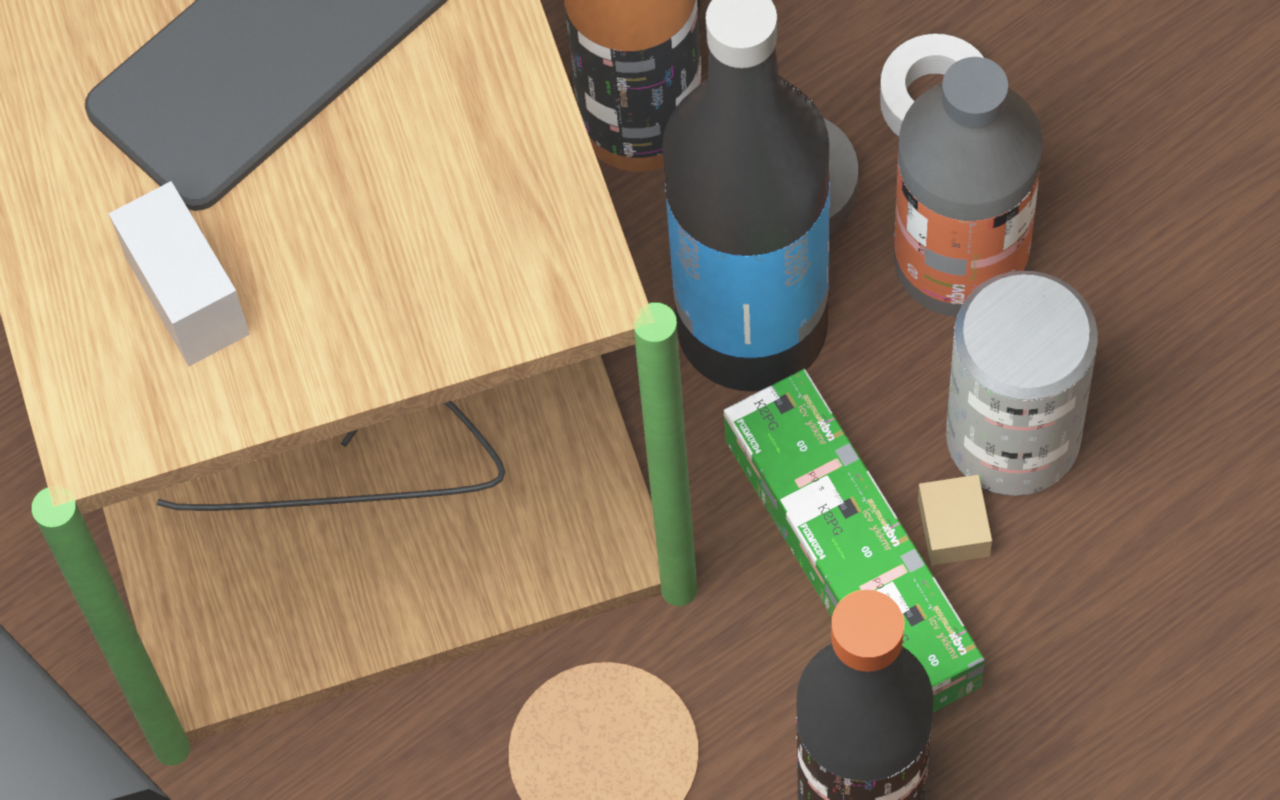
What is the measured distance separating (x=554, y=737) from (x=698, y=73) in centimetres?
34.2

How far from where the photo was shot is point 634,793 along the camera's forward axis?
1.723 metres

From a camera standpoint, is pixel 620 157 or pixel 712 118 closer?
pixel 712 118

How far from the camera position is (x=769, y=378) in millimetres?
1799

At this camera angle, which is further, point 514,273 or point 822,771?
point 822,771

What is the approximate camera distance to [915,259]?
1788 mm

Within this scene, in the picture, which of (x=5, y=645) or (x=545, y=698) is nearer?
(x=5, y=645)

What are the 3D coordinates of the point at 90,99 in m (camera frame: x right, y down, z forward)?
(-0.232, -0.127, 1.541)

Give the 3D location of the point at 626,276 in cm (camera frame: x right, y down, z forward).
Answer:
(-0.6, -5.1, 150.5)

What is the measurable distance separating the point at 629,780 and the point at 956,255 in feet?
0.977

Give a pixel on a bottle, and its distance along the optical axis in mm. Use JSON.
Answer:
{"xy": [965, 185], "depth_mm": 1705}

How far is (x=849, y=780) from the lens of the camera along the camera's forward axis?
1.606m

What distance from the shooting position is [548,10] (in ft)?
6.253

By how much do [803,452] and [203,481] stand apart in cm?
29.5

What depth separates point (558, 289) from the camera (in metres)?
1.504

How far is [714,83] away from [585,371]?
0.838 ft

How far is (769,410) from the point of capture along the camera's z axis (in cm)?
176.3

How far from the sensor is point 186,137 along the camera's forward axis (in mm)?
1532
